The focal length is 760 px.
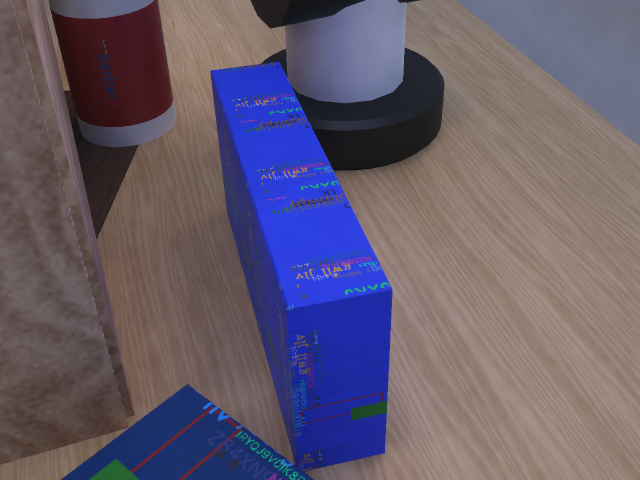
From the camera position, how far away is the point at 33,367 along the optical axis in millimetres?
287

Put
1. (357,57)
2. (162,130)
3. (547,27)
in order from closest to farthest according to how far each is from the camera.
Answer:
(357,57) < (162,130) < (547,27)

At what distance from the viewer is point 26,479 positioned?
30.4 centimetres

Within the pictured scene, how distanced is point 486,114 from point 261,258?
0.288 meters

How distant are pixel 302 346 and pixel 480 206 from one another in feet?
0.713

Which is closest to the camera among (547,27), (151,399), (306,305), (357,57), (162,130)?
(306,305)

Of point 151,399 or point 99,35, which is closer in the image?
point 151,399

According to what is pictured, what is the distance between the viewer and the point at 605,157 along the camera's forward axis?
1.589 ft

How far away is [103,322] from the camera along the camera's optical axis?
0.963 ft

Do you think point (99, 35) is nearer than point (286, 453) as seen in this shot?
No

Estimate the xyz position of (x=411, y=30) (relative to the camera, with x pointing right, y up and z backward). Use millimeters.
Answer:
(78, 180, -653)

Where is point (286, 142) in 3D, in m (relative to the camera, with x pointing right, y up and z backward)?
(-0.015, 0.042, -0.331)

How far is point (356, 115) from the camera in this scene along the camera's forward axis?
0.463m

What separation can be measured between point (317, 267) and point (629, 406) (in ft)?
0.524

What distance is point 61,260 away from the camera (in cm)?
26.4

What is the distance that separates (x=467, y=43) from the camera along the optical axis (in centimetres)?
62.9

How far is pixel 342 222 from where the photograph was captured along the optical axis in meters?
0.284

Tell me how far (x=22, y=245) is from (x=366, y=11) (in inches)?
10.36

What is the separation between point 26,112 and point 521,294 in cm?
25.3

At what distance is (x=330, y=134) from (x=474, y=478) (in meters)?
0.231

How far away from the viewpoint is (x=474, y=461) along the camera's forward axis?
306mm

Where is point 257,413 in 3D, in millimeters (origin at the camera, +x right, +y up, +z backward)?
(-27, -75, -328)
